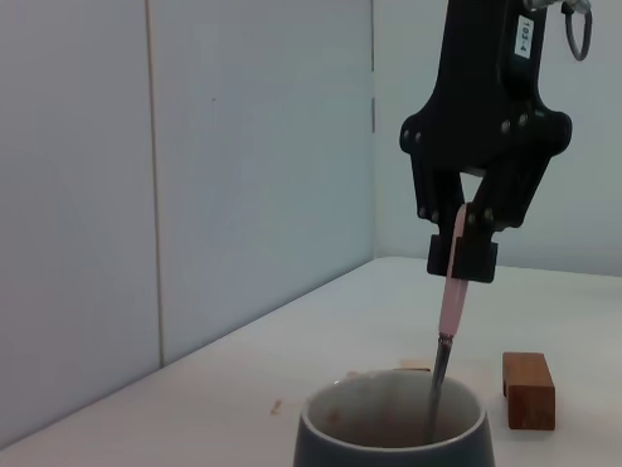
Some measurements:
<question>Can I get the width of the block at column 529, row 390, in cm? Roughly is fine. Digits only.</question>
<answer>3</answer>
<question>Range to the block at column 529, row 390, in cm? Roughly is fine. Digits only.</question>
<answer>49</answer>
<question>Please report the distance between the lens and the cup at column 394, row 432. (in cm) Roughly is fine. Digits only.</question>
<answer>36</answer>
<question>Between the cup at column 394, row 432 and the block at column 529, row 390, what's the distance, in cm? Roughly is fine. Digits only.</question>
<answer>16</answer>
